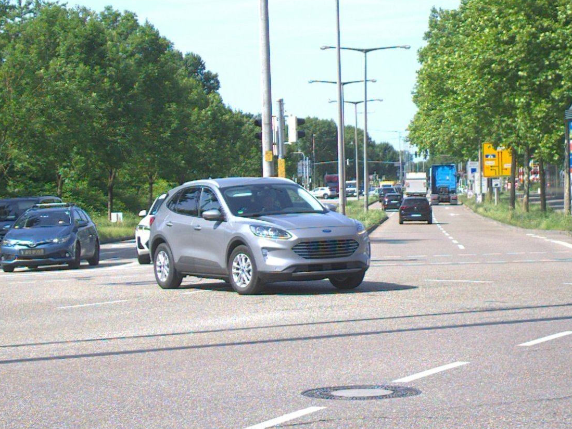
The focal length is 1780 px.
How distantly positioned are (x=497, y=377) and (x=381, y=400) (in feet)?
5.19

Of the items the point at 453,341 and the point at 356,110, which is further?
the point at 356,110

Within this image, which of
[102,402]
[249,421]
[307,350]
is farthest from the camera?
[307,350]

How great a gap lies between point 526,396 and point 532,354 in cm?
291

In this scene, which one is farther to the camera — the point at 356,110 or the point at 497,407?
the point at 356,110

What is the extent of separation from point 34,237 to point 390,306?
19.7m

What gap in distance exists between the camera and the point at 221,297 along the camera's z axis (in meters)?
25.1

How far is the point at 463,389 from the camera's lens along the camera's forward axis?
43.5 ft

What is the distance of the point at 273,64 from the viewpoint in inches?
1357

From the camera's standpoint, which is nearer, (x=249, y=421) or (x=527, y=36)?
(x=249, y=421)

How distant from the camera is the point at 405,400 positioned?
41.9 ft

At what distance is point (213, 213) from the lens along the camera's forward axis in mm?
26145

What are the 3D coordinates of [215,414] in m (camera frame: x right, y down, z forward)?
(-0.48, 1.35, 12.09)

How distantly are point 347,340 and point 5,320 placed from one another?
5.75 metres

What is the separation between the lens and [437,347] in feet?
54.5

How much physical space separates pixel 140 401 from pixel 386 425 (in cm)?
224

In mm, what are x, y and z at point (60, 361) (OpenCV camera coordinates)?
(-2046, 1321, 16186)

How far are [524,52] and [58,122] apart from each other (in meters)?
18.8

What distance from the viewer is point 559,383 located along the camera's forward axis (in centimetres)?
1347

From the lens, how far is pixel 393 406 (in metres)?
12.4

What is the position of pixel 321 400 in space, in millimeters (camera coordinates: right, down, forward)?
(252, 1324, 12790)

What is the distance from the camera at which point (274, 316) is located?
2089 cm

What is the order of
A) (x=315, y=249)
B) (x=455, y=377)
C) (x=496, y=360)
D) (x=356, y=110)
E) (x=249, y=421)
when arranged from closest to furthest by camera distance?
(x=249, y=421), (x=455, y=377), (x=496, y=360), (x=315, y=249), (x=356, y=110)
